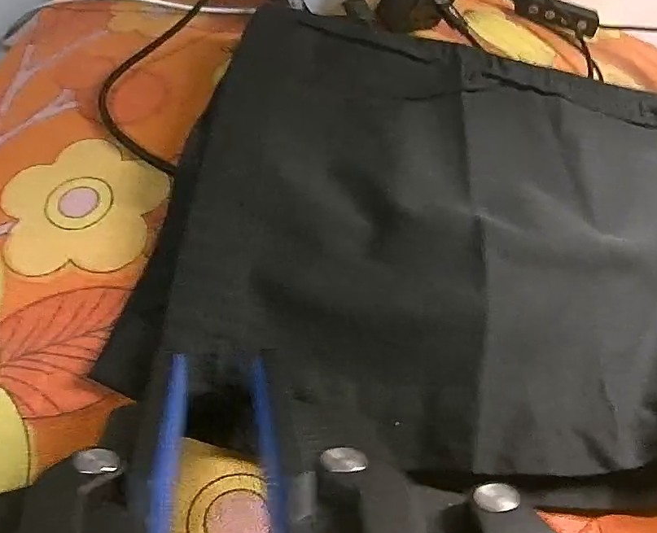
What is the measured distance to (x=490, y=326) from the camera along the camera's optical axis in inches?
6.07

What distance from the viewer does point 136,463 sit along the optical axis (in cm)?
7.6

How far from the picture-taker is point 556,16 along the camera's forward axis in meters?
0.336

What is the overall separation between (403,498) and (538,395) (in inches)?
3.64

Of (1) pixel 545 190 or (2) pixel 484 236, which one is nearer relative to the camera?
(2) pixel 484 236

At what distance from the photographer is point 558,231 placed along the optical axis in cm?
18.4

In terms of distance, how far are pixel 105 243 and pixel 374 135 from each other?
109 millimetres

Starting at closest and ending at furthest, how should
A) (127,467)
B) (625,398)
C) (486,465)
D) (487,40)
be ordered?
(127,467) < (486,465) < (625,398) < (487,40)

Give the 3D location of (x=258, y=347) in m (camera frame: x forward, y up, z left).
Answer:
(0.137, -0.023, 0.019)

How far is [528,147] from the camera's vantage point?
8.34 inches

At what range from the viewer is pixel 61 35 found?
23.8cm

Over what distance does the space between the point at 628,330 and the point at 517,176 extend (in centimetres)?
7.9

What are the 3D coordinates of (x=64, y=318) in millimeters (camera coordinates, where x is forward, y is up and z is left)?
(142, -18, 83)

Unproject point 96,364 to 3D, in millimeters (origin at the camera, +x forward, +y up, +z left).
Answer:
(138, -31, 69)

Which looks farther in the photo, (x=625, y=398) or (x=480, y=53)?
(x=480, y=53)

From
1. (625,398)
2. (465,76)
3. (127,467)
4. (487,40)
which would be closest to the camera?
(127,467)

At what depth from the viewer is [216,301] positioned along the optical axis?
0.461ft

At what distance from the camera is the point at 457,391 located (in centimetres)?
14.2

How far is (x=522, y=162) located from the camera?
0.205 m

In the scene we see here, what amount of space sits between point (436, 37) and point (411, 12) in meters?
0.027

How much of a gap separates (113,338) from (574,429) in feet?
0.497

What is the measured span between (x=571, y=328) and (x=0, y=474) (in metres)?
0.190
